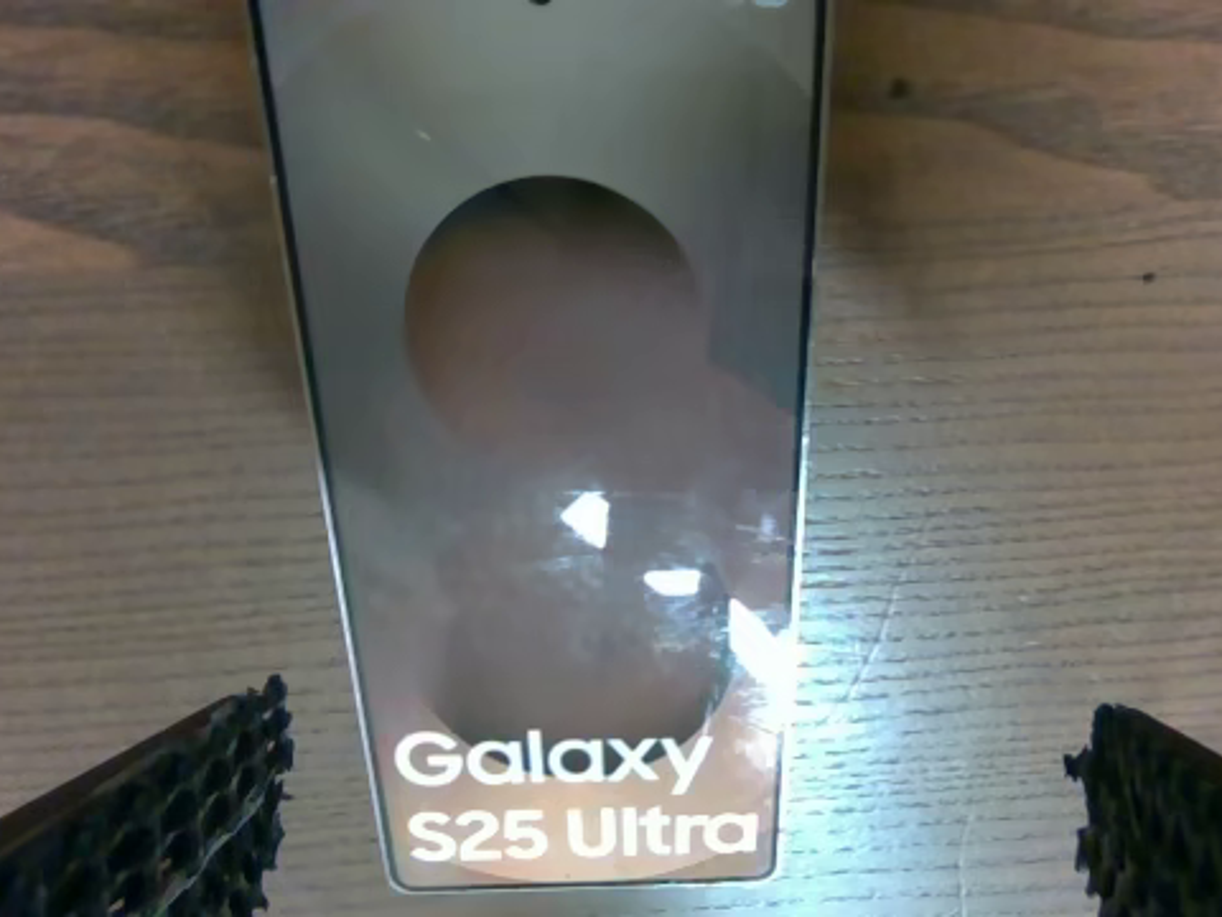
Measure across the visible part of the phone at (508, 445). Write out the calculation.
Real size ≈ 7.6 cm
Edge pixels: (319, 445), (803, 445)
Size in the image = 803 - 319 = 484 px
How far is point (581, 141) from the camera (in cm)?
11.5
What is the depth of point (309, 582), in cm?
14.6
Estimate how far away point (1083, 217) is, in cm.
13.5
